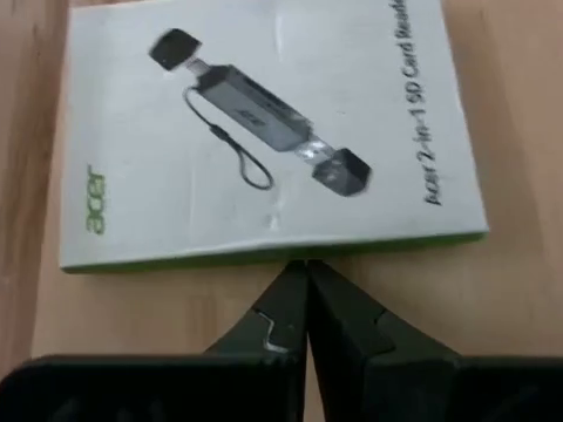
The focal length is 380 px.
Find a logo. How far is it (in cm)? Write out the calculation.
Location: (96, 182)
Edges: (95, 172), (95, 233)
Size in pixels = 233 - 172 = 61 px
Real size ≈ 1.7 cm
Depth = focal length × real size / size in pixels = 380 × 1.7 / 61 = 10.6 cm
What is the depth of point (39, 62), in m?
0.14
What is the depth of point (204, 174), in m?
0.10
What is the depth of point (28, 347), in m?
0.11
